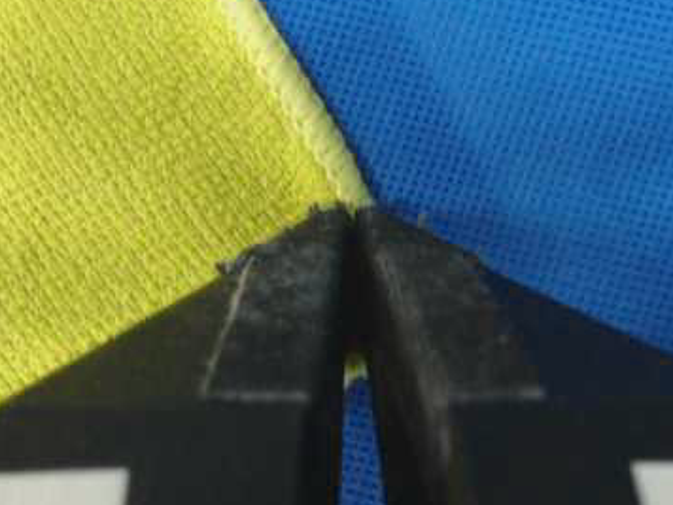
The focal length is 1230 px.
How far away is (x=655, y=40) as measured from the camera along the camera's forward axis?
0.528 ft

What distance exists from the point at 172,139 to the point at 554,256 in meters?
0.053

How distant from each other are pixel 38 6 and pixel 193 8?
0.068 ft

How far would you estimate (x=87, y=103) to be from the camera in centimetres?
16.5

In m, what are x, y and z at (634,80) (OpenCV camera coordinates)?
(0.039, -0.023, 0.161)

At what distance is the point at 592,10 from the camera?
0.525 ft

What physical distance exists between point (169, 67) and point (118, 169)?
1.6cm

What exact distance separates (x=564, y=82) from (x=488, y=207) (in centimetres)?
1.9

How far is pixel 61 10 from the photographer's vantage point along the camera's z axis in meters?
0.165

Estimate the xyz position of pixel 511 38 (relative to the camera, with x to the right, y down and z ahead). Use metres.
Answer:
(0.023, -0.028, 0.159)

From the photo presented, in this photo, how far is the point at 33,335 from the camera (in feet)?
0.542

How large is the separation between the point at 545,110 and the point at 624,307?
0.092 feet

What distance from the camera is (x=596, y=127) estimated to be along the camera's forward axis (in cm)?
16.1

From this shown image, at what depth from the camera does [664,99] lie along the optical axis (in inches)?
6.35

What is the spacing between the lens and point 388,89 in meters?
0.158

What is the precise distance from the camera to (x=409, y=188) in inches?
6.36

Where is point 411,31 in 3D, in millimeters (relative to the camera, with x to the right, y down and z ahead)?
(10, -29, 158)
